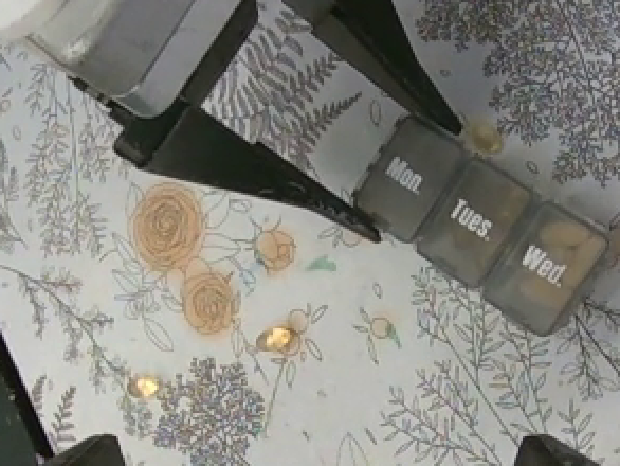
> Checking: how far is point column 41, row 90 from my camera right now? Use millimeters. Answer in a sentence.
The distance from the camera to point column 41, row 90 is 420 mm.
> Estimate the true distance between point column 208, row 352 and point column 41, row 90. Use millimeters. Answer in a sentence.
As the crow flies, point column 208, row 352 to point column 41, row 90 is 161 mm.
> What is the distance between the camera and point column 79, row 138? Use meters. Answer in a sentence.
Seen from the camera, point column 79, row 138 lies at a depth of 0.406 m.
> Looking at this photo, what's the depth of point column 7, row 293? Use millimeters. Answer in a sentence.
From the viewpoint of this photo, point column 7, row 293 is 419 mm away.
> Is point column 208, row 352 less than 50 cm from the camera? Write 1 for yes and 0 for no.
1
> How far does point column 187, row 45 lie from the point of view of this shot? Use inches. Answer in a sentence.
Seen from the camera, point column 187, row 45 lies at a depth of 6.4 in.
